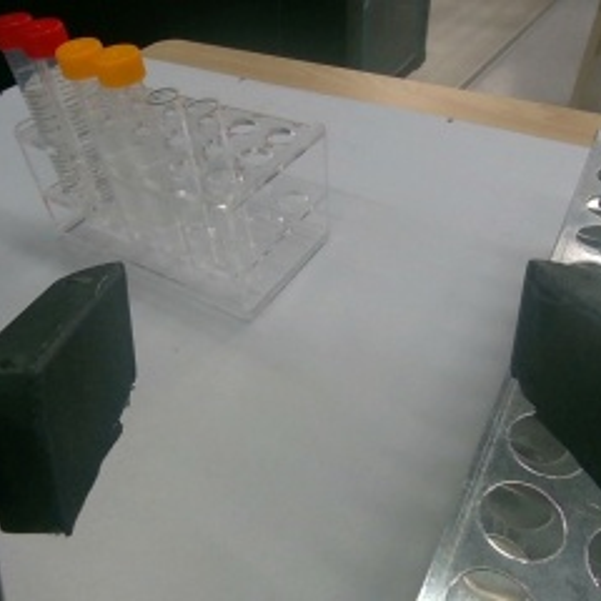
[INFO] the orange cap at 118,63 - width: 20 millimetres
